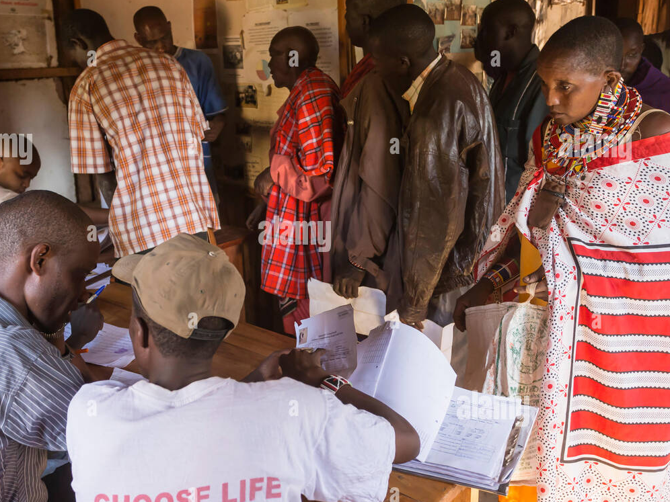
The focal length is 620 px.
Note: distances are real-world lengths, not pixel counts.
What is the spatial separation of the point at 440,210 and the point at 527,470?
2.87 feet

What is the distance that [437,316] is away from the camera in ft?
8.21

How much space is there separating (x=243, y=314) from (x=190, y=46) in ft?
5.98

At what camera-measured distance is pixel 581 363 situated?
1736 millimetres

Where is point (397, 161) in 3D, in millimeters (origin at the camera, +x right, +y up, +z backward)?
(229, 332, -2333)

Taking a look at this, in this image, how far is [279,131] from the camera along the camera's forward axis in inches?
111

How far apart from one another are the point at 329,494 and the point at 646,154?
3.79 feet

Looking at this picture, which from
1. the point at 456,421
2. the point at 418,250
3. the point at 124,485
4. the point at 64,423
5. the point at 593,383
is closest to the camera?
the point at 124,485

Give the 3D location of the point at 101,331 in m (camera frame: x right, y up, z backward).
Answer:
(-0.79, -0.27, -2.03)

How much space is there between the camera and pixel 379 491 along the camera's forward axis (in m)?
1.19

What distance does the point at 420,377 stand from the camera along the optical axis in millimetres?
1398

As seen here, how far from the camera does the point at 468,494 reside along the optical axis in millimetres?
1546

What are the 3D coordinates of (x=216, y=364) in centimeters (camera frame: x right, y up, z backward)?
(-35, -34, -181)

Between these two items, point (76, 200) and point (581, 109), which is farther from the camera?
point (76, 200)

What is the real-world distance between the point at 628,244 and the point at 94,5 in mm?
4324

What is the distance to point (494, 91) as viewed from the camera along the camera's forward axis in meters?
3.17

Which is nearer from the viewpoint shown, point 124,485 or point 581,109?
point 124,485

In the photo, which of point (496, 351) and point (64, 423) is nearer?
point (64, 423)

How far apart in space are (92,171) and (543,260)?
7.15ft

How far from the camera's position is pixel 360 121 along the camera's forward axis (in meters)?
2.35

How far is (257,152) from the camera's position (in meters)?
3.91

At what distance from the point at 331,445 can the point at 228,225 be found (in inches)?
128

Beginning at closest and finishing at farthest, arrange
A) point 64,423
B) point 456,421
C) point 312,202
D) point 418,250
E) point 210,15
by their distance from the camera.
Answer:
point 64,423
point 456,421
point 418,250
point 312,202
point 210,15
